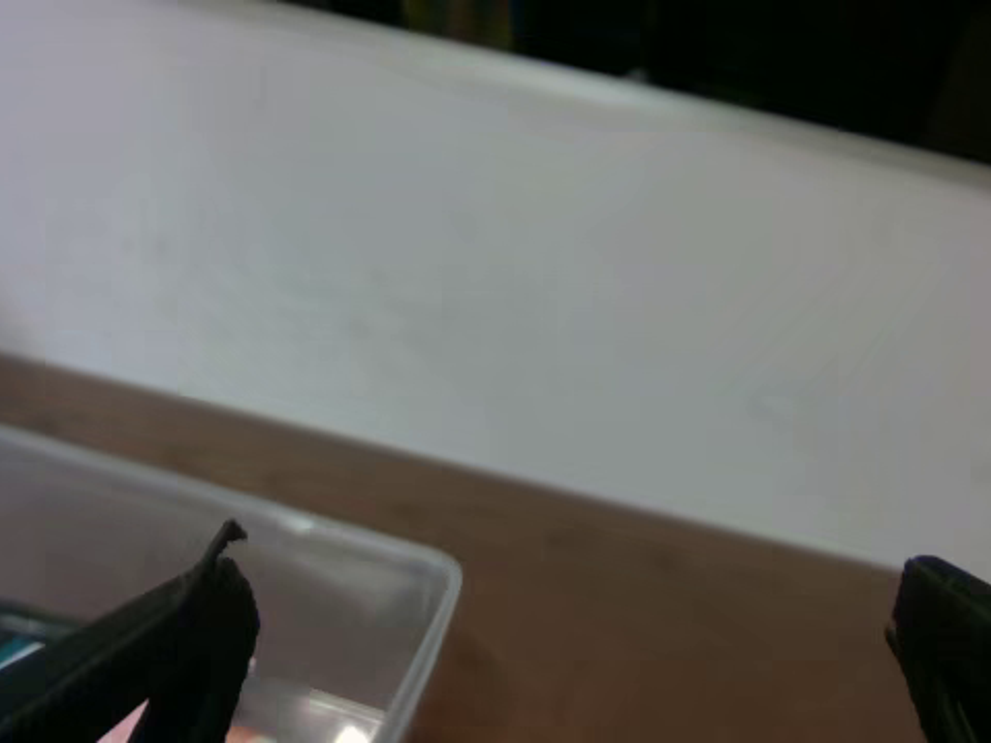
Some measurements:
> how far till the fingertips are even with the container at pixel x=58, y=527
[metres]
Estimated 0.204 metres.
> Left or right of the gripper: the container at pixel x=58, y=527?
My answer: left.
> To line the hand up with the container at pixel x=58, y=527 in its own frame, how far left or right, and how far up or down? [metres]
The gripper should go 0.264 metres to the left and 0.146 metres down.
